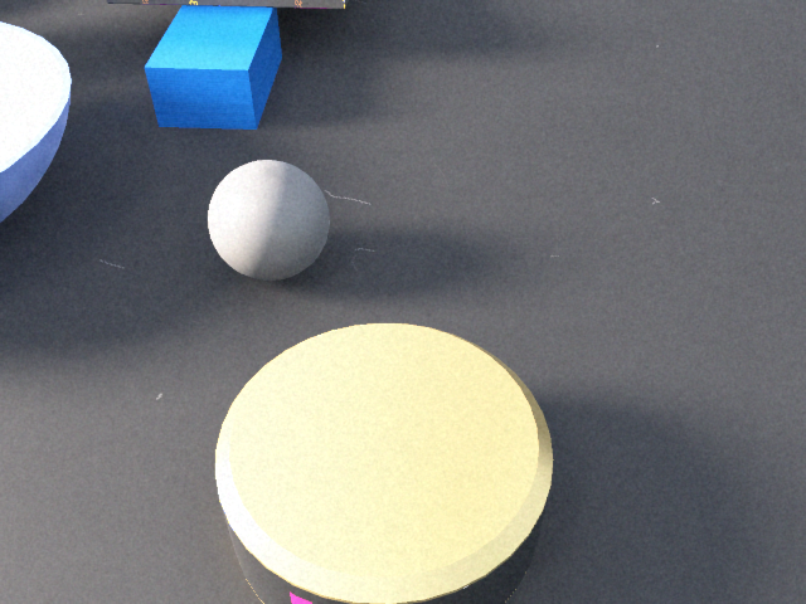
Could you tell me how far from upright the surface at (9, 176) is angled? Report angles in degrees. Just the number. 19
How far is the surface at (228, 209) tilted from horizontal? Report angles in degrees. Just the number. 49
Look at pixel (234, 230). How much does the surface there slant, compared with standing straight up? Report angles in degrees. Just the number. 26
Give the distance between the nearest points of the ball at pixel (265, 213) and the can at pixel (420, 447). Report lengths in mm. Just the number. 48
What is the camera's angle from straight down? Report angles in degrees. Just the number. 46
